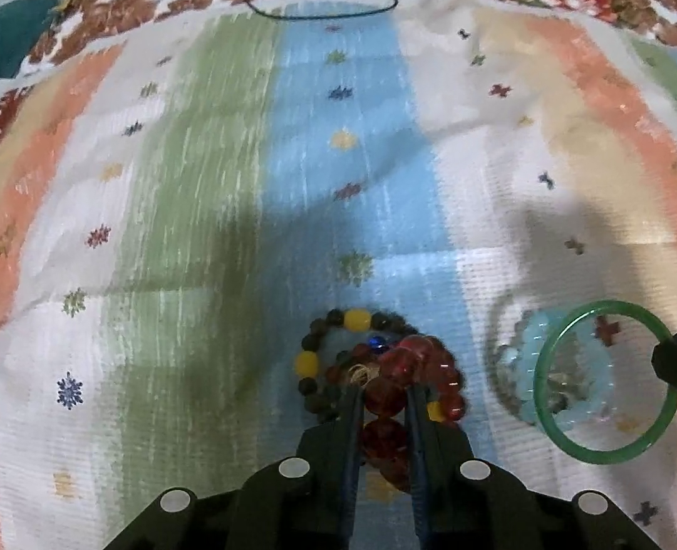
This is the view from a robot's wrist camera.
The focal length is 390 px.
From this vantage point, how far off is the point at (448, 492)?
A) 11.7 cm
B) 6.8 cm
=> B) 6.8 cm
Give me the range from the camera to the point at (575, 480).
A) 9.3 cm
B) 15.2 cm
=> B) 15.2 cm
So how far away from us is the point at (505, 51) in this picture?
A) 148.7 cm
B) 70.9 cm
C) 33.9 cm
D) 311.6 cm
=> C) 33.9 cm
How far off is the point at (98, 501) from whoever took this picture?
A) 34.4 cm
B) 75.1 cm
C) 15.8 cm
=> C) 15.8 cm
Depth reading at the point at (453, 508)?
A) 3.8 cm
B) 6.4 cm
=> B) 6.4 cm
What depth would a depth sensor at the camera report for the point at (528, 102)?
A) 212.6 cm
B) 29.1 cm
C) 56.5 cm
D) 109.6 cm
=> B) 29.1 cm
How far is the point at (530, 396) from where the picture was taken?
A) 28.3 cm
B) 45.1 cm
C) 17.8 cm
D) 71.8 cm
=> C) 17.8 cm
